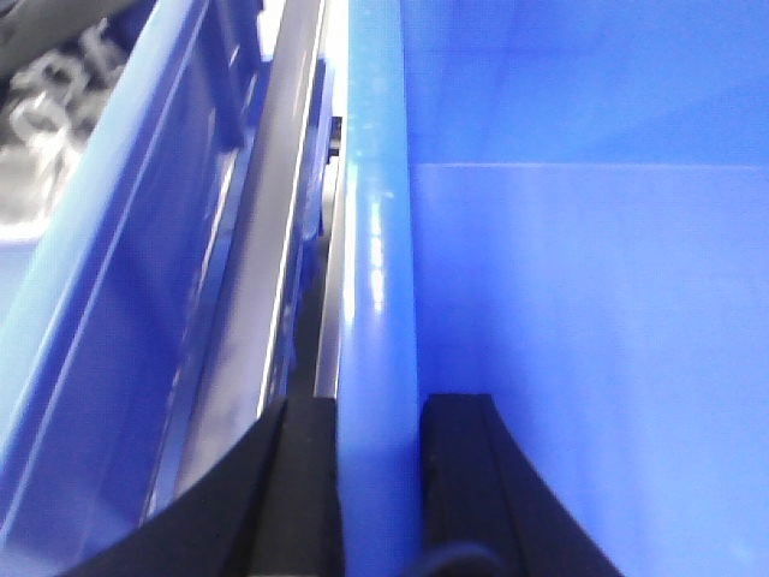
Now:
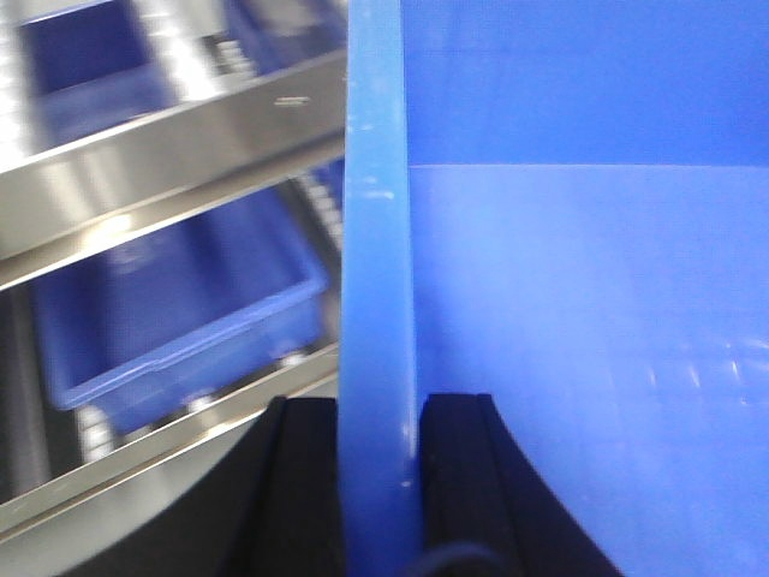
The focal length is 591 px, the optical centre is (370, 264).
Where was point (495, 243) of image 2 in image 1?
[530, 236]
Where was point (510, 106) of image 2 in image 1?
[547, 99]
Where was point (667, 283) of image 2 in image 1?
[702, 276]
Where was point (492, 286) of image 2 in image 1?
[526, 280]
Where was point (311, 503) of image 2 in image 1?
on the gripper
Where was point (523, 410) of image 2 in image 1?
[562, 403]
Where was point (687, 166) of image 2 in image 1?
[719, 160]
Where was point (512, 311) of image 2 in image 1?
[548, 305]
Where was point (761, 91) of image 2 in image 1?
out of view
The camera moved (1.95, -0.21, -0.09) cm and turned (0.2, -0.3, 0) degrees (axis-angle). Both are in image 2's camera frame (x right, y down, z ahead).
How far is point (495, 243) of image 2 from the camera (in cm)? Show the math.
In image 1: (530, 236)
Lens distortion: small
With the camera's turn undone = (530, 236) rotated by (-0.2, 0.3, 0) degrees = (533, 238)
Disparity in x = 533 - 495 = 38 px
Pixels from centre = 533 - 370 = 163 px
Depth = (focal length × move right - pixels from centre × move ahead) / disparity = (591 × 1.95 - 163 × (-0.09)) / 38 = (1152.45 - (-14.67)) / 38 = 1167.12 / 38 = 30.7 cm
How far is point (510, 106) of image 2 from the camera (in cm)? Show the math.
In image 1: (547, 99)
Lens distortion: small
With the camera's turn undone = (547, 99) rotated by (-0.2, 0.3, 0) degrees = (550, 101)
Disparity in x = 550 - 510 = 40 px
Pixels from centre = 550 - 370 = 180 px
Depth = (focal length × move right - pixels from centre × move ahead) / disparity = (591 × 1.95 - 180 × (-0.09)) / 40 = (1152.45 - (-16.2)) / 40 = 1168.65 / 40 = 29.2 cm
